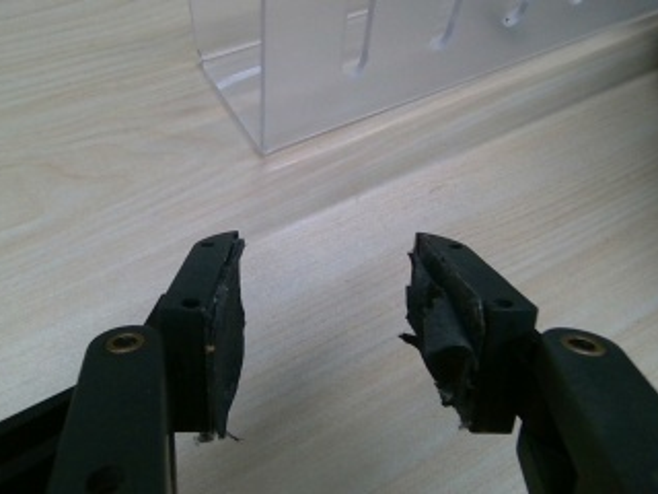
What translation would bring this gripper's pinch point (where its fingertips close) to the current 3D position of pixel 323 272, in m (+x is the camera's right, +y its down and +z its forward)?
(-0.002, 0.001, 0.042)

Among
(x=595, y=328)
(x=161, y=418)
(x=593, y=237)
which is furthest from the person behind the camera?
(x=593, y=237)

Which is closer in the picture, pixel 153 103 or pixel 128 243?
pixel 128 243

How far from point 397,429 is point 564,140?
0.148 meters

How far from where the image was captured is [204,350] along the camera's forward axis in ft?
0.238

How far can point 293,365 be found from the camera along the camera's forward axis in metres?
0.138

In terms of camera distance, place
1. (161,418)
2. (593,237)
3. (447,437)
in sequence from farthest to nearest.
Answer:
1. (593,237)
2. (447,437)
3. (161,418)

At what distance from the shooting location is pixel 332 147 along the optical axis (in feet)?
0.609

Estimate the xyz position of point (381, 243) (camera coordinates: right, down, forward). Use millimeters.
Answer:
(19, -1, 165)

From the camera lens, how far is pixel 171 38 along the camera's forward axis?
0.690 feet

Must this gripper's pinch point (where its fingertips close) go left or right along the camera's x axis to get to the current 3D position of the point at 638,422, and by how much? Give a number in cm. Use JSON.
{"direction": "right", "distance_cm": 3.8}

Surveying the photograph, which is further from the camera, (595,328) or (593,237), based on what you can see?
(593,237)

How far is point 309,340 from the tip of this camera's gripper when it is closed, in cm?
3.7

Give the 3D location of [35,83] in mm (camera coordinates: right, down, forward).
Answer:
(-129, -72, 185)

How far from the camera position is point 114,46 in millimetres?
203

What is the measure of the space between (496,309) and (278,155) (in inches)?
4.91

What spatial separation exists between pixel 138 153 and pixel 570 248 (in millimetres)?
170

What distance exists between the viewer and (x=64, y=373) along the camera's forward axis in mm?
127

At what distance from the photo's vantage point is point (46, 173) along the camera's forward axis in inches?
6.38

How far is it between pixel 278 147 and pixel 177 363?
0.401 ft

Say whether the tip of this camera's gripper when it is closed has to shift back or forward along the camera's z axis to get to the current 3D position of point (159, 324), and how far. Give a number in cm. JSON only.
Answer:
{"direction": "back", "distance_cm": 4.2}

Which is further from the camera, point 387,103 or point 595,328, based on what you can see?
point 387,103

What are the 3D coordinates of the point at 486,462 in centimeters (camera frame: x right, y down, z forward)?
(4.4, 6.1, 13.1)

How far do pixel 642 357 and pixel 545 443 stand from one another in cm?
11.0

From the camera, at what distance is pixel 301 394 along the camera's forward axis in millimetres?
134

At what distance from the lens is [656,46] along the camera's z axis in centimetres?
25.0

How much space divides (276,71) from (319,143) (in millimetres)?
46
